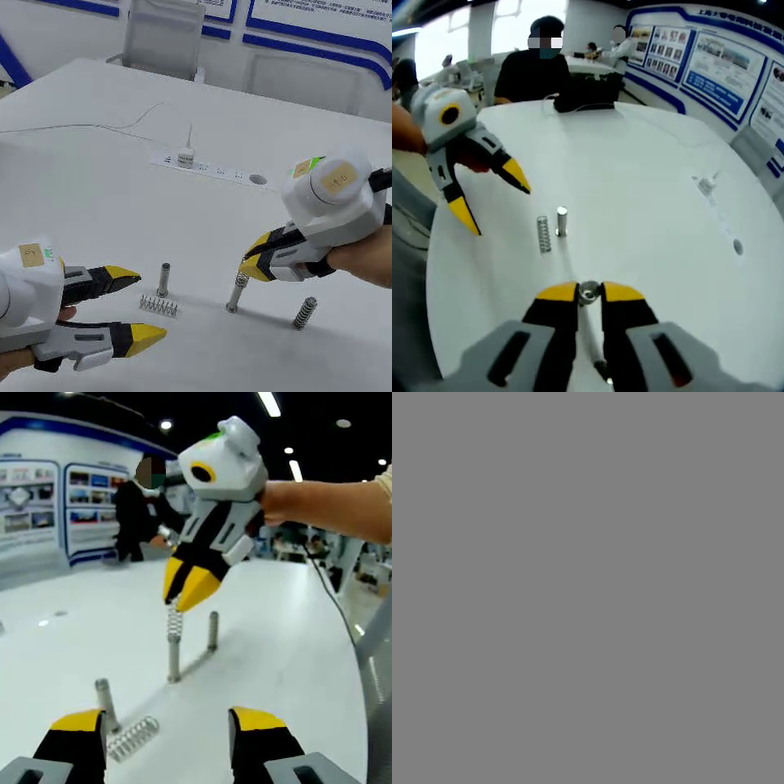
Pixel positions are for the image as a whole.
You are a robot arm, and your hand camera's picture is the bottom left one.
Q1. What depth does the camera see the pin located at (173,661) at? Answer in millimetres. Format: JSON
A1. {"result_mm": 237}

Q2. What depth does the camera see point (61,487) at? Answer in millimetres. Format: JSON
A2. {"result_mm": 1851}

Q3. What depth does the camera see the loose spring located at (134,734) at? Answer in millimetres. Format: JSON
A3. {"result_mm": 152}

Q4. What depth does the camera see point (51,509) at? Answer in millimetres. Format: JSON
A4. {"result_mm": 1803}

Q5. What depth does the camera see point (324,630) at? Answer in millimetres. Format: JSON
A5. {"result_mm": 393}

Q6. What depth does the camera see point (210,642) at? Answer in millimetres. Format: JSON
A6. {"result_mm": 322}

